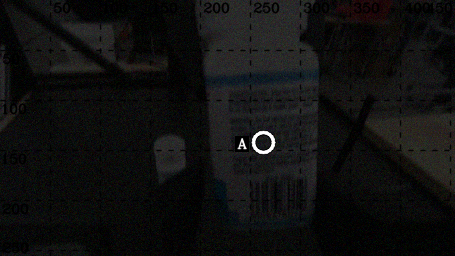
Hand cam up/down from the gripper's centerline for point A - Up
